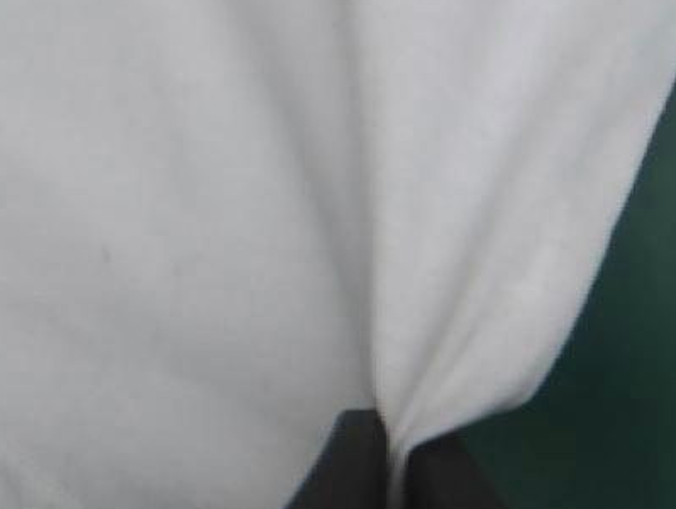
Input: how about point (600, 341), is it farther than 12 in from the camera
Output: no
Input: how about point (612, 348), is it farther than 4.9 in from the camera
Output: yes
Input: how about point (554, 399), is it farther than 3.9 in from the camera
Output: yes
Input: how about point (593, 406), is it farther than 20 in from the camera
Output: no
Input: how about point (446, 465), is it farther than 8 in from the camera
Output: no
